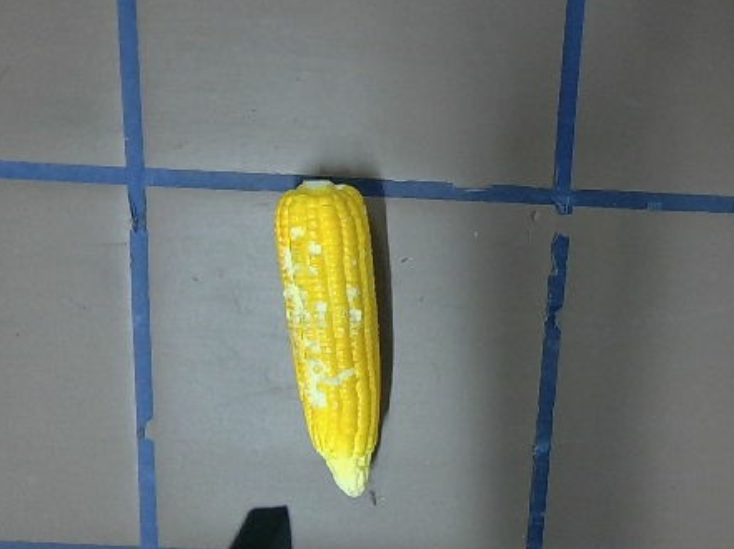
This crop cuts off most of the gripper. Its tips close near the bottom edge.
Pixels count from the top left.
* **TCP to the corn at [330, 335] along tool axis:** 24.6 cm
* **the corn at [330, 335] left-right relation to gripper:** left
